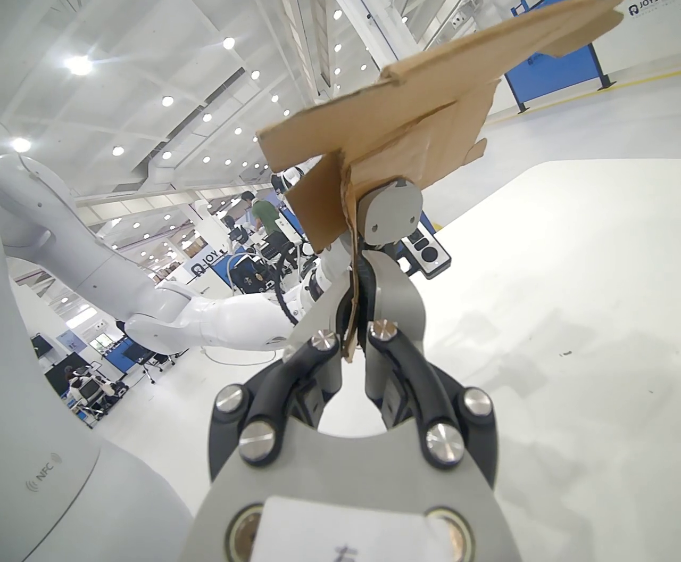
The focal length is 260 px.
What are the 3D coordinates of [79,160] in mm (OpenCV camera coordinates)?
(-4389, -1636, 3802)

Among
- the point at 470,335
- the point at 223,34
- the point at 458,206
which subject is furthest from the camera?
the point at 223,34

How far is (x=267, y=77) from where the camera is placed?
5493mm

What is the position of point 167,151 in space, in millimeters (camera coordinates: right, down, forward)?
(-3717, -2287, 5097)

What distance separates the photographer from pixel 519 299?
360 millimetres

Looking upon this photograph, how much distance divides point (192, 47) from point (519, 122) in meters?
5.098

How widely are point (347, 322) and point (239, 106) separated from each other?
6.859m

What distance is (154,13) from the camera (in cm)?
299.9

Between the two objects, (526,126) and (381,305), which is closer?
(381,305)

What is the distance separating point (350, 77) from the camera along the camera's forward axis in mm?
6035

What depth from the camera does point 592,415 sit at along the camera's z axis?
0.678ft

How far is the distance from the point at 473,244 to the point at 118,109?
18.081 feet

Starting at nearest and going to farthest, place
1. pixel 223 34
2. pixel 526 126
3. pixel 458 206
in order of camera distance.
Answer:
pixel 458 206 → pixel 526 126 → pixel 223 34

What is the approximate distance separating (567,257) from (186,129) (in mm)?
6463

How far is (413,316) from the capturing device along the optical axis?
3.72 inches

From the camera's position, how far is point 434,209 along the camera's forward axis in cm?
272.8

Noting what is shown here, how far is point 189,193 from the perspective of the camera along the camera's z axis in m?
5.983

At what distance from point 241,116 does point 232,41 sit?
1.733m

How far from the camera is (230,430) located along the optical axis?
0.062m

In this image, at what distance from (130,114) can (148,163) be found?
1321mm

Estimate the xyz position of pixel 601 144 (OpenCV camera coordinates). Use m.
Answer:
(1.871, -0.855, 1.777)

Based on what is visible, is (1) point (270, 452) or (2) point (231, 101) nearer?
(1) point (270, 452)

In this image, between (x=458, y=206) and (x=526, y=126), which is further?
(x=526, y=126)
